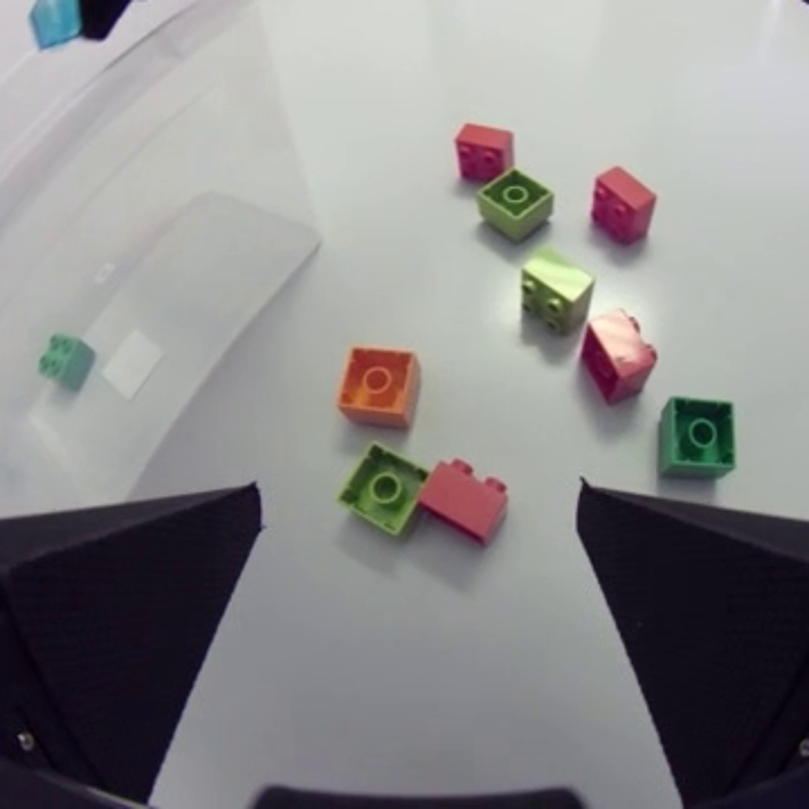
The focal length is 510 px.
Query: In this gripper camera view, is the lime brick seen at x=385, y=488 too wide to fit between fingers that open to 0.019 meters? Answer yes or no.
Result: yes
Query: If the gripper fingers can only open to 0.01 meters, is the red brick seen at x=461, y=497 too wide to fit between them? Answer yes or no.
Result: yes
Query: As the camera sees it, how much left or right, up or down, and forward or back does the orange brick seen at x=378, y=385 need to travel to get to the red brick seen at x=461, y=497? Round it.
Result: 0.04 meters to the right / 0.04 meters down / 0.05 meters back
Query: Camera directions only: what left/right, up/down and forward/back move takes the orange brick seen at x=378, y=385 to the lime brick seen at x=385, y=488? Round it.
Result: 0.00 meters to the right / 0.05 meters down / 0.02 meters back
